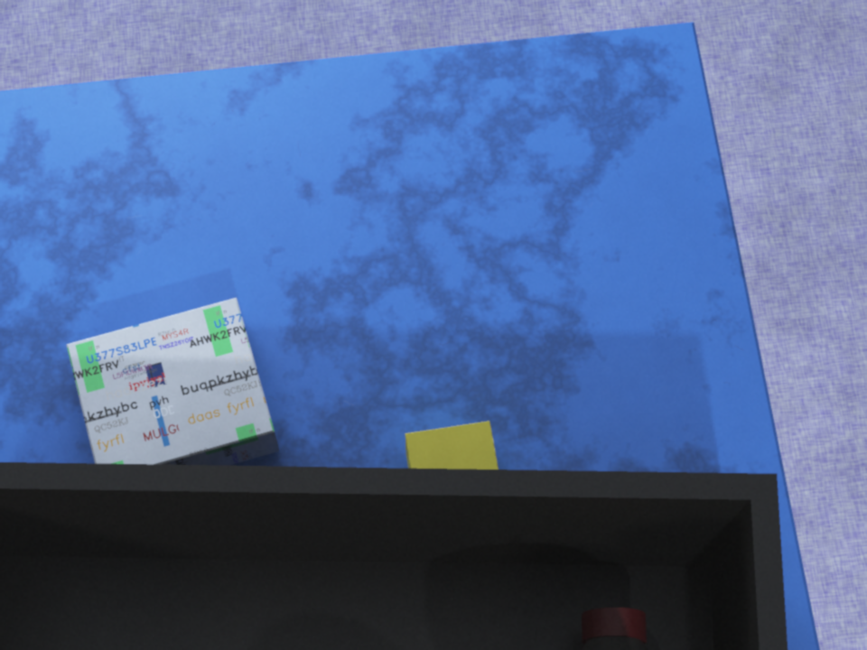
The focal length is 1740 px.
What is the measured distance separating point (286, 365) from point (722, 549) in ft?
0.794

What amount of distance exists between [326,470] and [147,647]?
0.158m

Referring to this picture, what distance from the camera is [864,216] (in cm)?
178.3

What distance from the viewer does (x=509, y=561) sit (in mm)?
852

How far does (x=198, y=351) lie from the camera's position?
0.866 m

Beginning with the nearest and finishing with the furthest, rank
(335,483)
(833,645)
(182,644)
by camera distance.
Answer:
1. (335,483)
2. (182,644)
3. (833,645)

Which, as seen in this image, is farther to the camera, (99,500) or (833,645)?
(833,645)

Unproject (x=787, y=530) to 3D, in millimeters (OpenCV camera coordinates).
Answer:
(177, 102, 865)

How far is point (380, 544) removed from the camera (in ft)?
2.709

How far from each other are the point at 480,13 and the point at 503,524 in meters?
1.163

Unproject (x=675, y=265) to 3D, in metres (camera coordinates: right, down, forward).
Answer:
(0.128, -0.031, 0.919)

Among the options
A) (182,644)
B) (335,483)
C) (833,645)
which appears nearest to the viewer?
(335,483)

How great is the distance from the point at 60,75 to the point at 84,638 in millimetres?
1107

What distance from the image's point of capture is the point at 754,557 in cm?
73.7

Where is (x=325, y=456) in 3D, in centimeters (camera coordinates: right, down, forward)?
(-5.5, 6.6, 87.9)

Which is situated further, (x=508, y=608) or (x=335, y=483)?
(x=508, y=608)

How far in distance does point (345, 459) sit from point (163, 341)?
108 millimetres

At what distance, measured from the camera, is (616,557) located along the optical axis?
841mm

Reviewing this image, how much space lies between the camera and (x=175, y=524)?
79.7 centimetres

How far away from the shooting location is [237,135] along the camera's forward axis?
94.8 centimetres

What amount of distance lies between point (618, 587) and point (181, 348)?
0.246 meters

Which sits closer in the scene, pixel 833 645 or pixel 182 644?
pixel 182 644

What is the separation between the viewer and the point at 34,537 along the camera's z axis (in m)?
0.823
